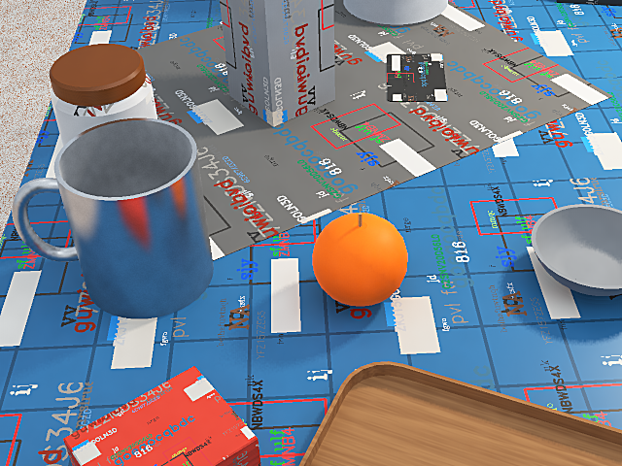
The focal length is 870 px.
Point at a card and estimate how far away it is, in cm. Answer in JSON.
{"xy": [416, 78], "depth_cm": 80.8}
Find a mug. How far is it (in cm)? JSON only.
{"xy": [133, 234], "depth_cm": 53.4}
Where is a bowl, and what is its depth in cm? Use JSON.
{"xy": [581, 248], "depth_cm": 61.7}
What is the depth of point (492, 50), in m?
0.844
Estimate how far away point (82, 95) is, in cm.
58.0
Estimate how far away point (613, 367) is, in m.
0.538
